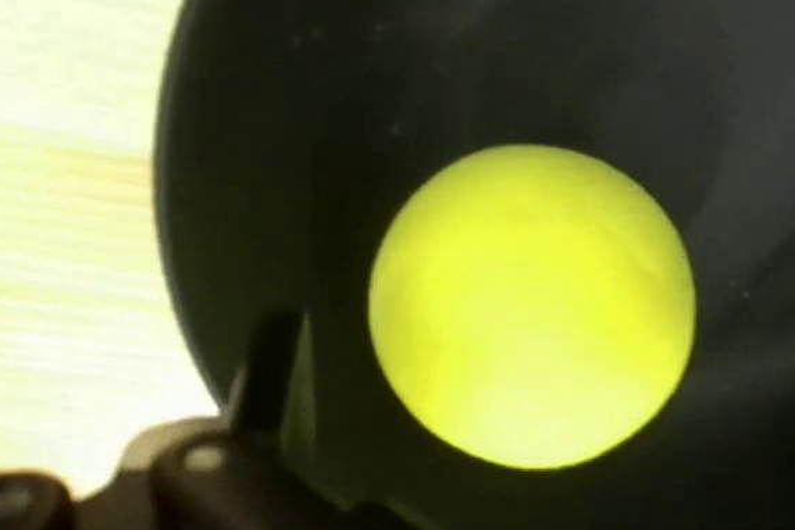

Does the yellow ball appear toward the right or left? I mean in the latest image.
Right.
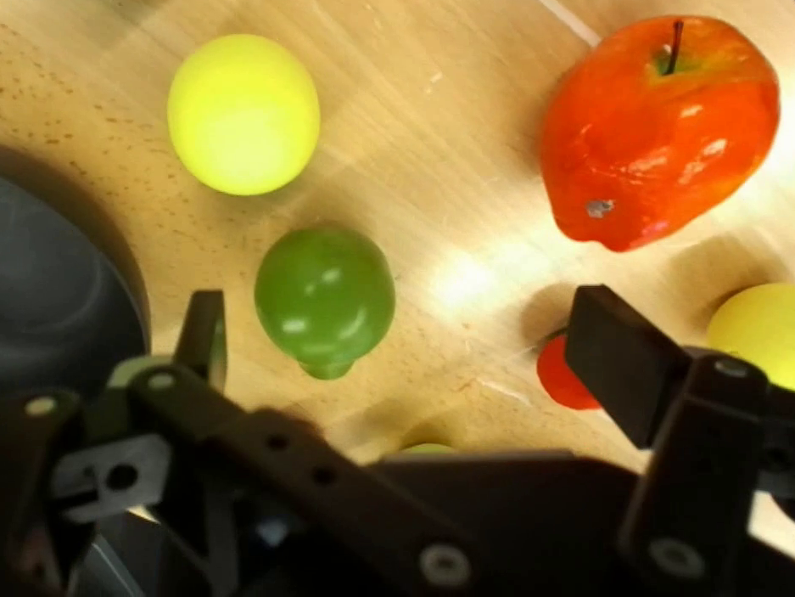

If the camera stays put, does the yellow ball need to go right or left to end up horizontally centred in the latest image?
Right.
